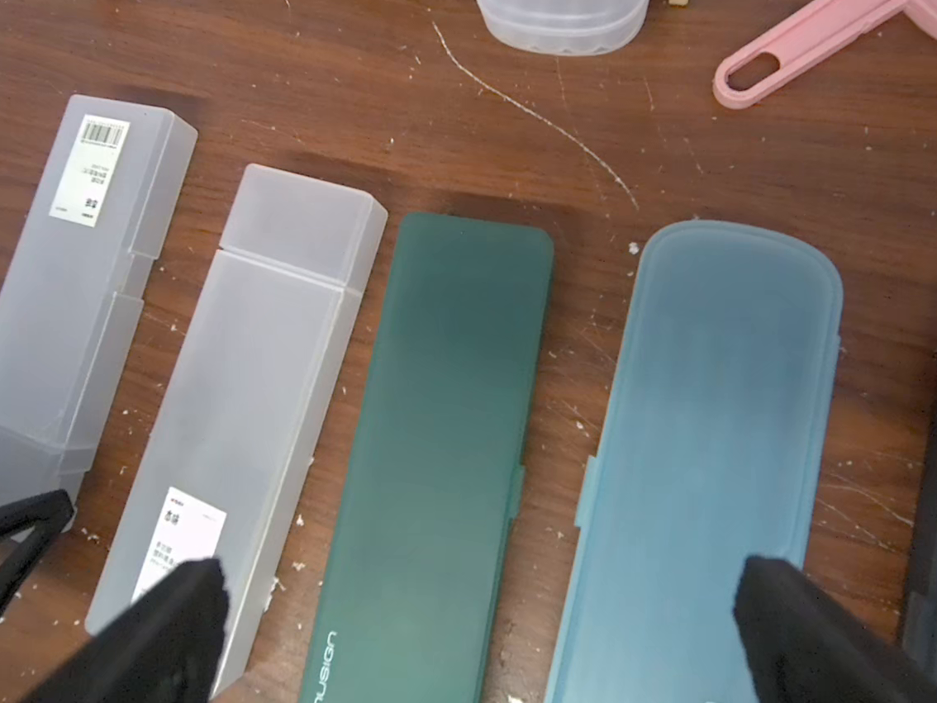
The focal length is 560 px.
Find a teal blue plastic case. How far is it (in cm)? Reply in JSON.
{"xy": [701, 479], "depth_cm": 20.9}
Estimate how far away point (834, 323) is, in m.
0.210
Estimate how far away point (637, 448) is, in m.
0.217
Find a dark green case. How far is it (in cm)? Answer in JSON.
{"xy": [397, 655], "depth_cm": 21.4}
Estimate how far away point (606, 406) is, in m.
0.239
